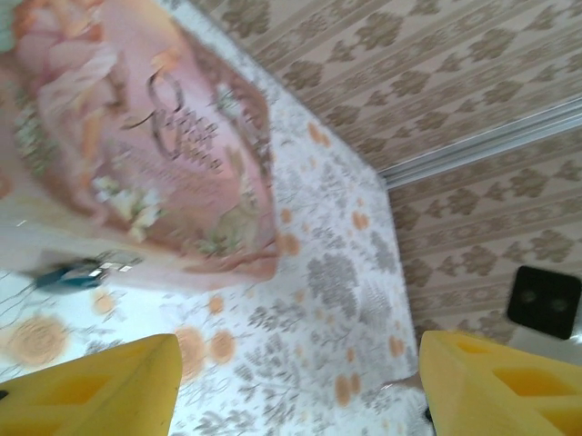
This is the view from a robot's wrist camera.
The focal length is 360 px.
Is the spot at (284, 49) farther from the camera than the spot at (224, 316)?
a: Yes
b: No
a: Yes

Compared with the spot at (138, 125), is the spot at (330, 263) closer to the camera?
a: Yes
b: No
b: No

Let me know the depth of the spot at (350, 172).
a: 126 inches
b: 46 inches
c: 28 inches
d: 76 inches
c: 28 inches

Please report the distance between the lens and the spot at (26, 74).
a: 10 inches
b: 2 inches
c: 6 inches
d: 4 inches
c: 6 inches

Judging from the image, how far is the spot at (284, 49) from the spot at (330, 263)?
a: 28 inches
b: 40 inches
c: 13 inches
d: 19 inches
c: 13 inches

